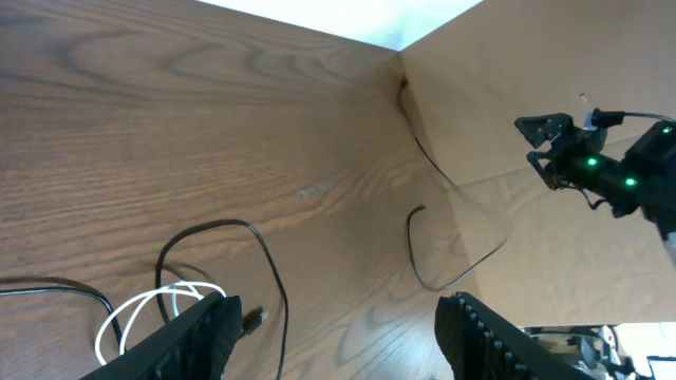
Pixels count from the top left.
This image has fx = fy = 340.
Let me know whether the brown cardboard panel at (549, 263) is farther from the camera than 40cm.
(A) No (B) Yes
B
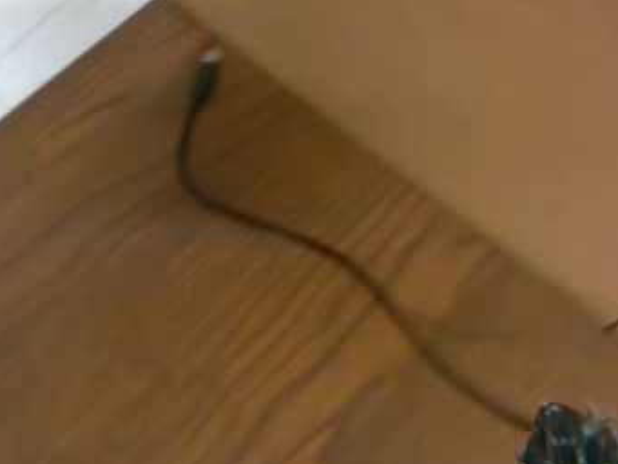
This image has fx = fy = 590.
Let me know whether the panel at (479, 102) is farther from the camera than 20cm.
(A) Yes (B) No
A
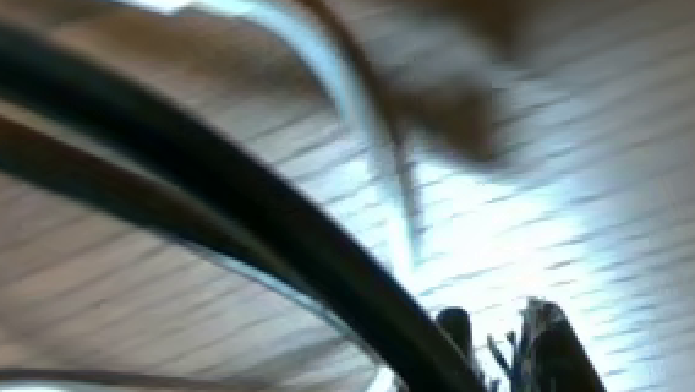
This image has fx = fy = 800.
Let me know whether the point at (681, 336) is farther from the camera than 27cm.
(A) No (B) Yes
A
